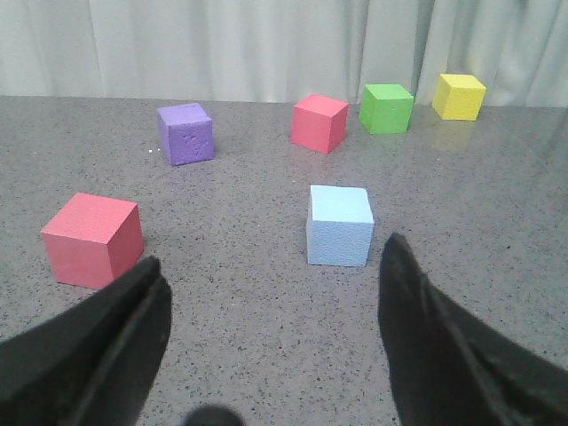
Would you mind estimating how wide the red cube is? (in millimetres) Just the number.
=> 92
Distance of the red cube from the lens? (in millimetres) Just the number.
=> 367
